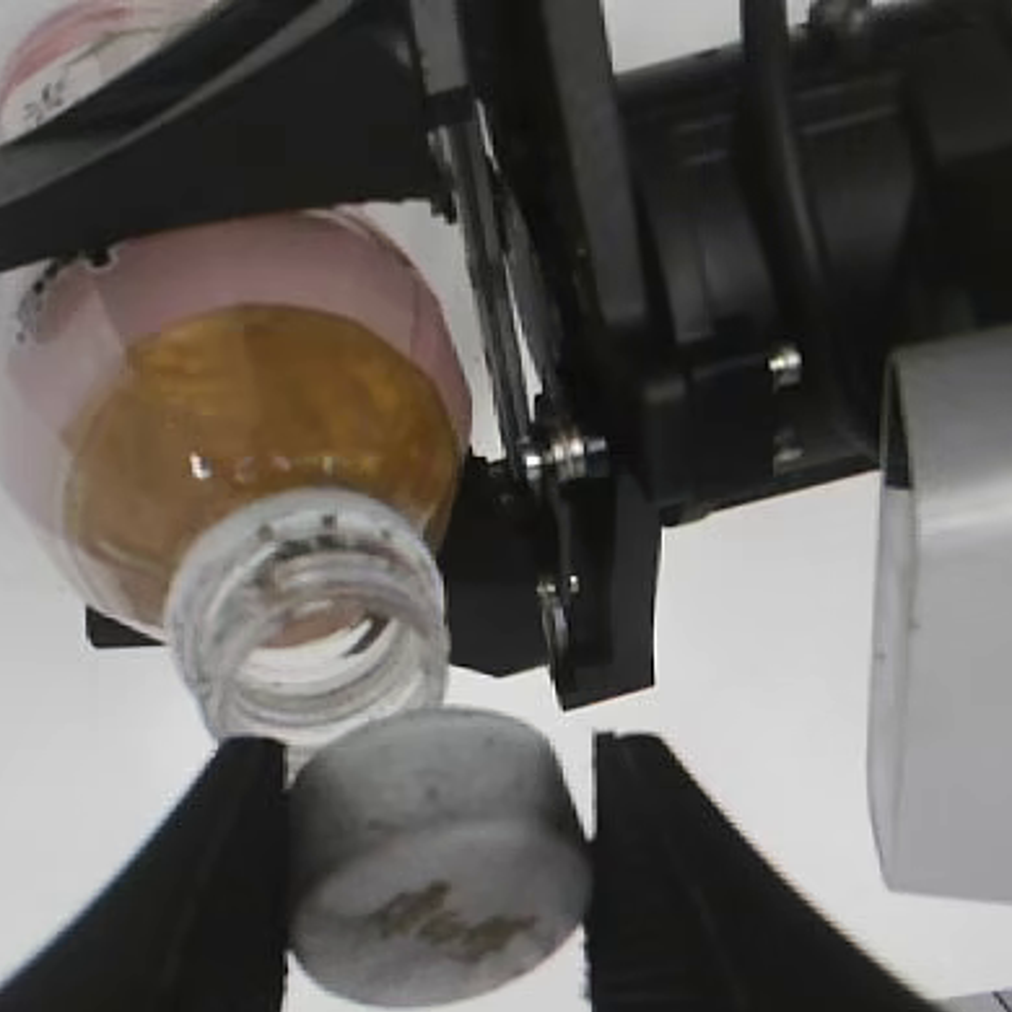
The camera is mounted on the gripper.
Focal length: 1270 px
the white cap located at (432, 860) / the bottle located at (258, 442) distance: 5.2 centimetres
width of the white cap located at (432, 860): 2.5 centimetres
deeper of the white cap located at (432, 860) and the bottle located at (258, 442): The bottle
